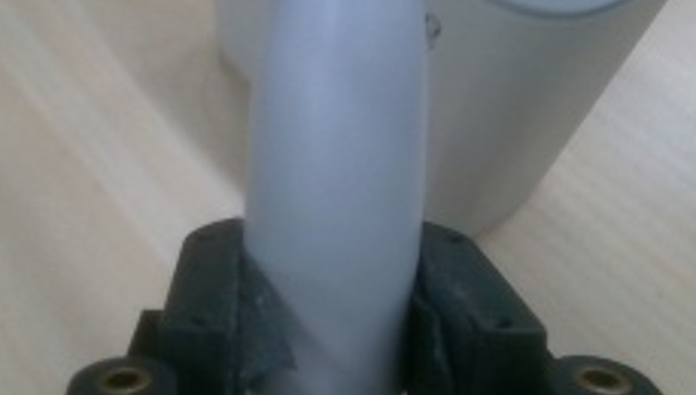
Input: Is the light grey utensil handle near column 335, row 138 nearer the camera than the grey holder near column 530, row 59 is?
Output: yes
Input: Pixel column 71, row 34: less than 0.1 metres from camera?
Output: no
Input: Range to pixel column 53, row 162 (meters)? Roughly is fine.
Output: 0.24
